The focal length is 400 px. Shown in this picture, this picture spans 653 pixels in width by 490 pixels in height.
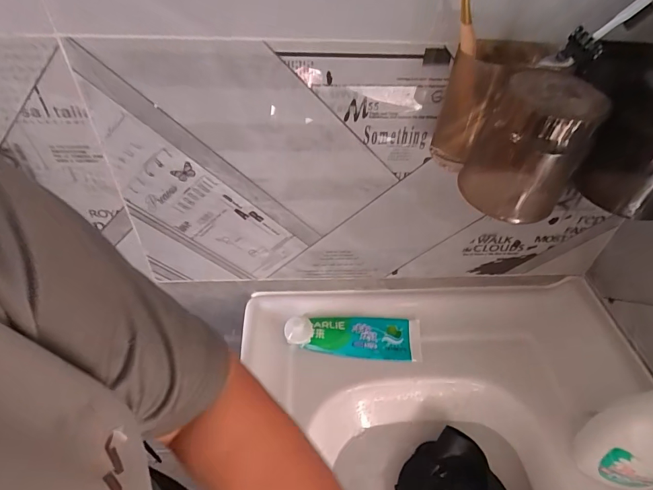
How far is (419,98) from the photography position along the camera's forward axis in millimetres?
368

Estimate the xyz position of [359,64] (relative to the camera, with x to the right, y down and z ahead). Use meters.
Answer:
(0.028, -0.156, 0.344)

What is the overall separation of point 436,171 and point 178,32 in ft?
0.90

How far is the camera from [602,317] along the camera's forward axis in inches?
21.44

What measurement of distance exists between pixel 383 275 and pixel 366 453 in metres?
0.22

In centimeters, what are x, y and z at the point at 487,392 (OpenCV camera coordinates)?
(20.5, 18.7, 50.4)

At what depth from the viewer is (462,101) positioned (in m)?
0.35

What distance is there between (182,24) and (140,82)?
0.07 meters

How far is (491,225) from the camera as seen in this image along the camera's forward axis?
19.06 inches

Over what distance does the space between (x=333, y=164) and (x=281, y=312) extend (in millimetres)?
224

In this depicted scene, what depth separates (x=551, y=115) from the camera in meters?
0.26

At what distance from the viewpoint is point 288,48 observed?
0.34 meters

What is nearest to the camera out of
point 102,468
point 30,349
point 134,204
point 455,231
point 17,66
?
point 30,349

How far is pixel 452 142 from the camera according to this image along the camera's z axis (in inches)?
14.50

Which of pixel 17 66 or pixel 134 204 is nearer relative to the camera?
pixel 17 66

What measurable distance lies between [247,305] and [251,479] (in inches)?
10.56

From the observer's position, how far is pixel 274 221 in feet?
1.52

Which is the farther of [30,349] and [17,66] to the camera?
[17,66]

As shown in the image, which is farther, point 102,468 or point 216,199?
point 216,199

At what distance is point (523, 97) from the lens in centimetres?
26.5

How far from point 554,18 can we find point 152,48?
1.095 feet

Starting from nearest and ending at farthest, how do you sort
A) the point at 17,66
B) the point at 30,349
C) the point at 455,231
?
the point at 30,349, the point at 17,66, the point at 455,231

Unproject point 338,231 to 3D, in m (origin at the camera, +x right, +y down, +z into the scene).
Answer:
(0.015, -0.016, 0.480)
